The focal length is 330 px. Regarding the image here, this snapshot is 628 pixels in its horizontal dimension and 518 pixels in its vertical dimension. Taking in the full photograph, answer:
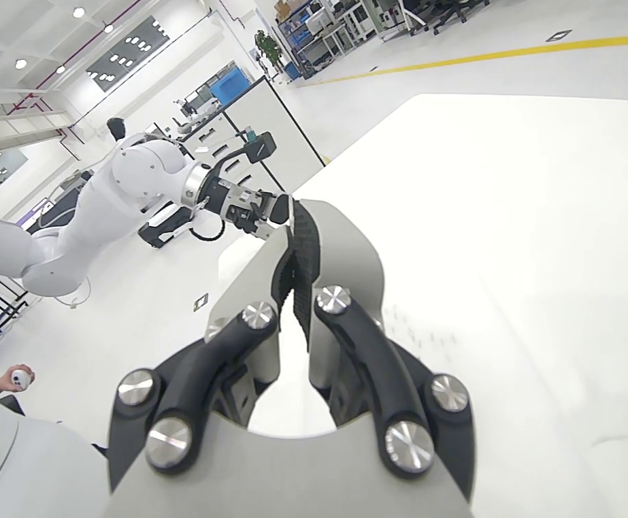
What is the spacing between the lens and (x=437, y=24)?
394.8 centimetres

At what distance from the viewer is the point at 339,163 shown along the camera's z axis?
72.6 centimetres

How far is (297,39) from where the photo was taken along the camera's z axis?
568.8 centimetres

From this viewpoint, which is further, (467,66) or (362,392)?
(467,66)

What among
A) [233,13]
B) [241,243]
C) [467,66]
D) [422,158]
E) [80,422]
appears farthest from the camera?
[233,13]

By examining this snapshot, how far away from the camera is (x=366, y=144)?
70.7cm

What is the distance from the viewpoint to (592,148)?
34.4 centimetres

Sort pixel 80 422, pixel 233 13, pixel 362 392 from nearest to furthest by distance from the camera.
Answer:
pixel 362 392 < pixel 80 422 < pixel 233 13

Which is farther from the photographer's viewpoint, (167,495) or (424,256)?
(424,256)

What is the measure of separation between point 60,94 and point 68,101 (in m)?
0.174

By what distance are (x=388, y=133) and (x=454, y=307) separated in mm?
482

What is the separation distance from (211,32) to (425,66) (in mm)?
4599

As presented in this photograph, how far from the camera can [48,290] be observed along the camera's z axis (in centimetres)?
53.2

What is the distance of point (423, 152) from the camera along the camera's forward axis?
1.787 ft

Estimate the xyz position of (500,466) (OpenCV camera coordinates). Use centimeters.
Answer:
(11.5, 12.8, 21.8)

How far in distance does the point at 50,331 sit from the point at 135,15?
19.076 ft

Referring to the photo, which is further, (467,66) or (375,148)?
(467,66)

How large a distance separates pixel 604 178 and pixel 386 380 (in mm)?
365

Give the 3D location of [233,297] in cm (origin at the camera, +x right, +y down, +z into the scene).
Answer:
(-2.3, 1.1, 9.5)

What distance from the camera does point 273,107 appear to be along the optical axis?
229.1 centimetres

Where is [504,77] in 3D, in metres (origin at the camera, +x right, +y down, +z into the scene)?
(1.286, -1.205, 2.138)

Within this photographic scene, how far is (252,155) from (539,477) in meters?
0.441

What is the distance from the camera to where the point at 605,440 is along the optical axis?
198mm
